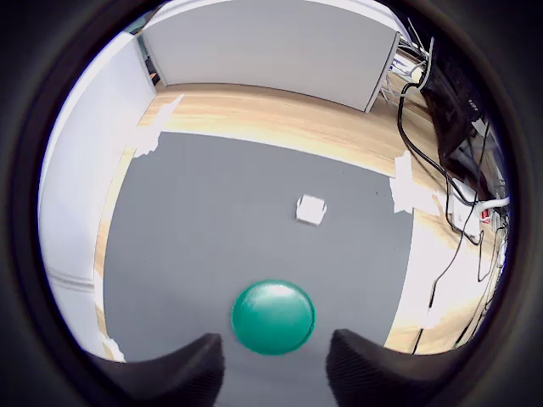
| distance point (400, 214) to point (127, 85) (cm) | 42.1 |
| point (304, 216) depth (from camera) (cm) | 24.6 |
| point (193, 283) to point (304, 216) dist (cm) | 13.8 |
| point (189, 277) camera distance (cm) | 23.8 |
| point-to-point distance point (189, 277)–point (321, 71) (cm) | 29.1 |
| relative depth point (321, 71) wrt point (316, 386) (cm) | 4.9 |
